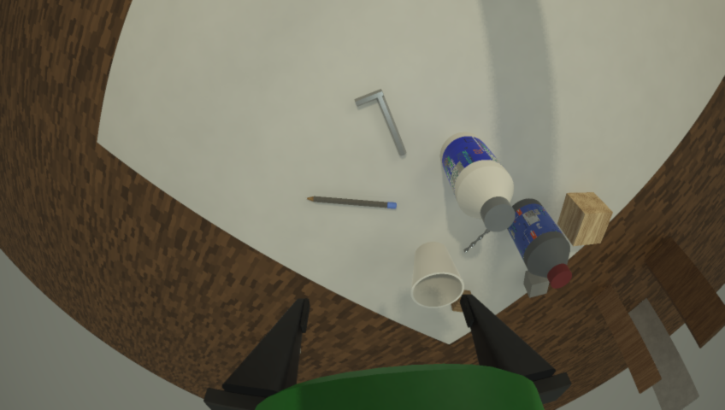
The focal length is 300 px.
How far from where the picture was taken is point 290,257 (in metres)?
0.477

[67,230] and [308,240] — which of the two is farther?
[67,230]

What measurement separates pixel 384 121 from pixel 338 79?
0.073 m

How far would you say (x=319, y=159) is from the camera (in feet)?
1.251

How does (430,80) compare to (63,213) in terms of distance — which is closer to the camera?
(430,80)

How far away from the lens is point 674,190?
1158 millimetres

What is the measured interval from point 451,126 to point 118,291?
2860 mm

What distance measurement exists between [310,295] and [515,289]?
4.532 ft

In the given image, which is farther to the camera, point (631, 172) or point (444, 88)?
point (631, 172)

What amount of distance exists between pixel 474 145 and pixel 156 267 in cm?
211.4

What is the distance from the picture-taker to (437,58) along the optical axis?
30.5 cm

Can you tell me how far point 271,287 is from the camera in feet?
5.497

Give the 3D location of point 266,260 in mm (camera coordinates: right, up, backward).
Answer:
(-518, -297, -1555)

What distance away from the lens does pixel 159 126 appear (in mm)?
361

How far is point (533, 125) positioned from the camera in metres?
0.337

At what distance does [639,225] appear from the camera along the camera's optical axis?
131.1 centimetres

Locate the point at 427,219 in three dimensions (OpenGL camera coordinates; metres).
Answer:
(0.093, -0.021, -0.423)
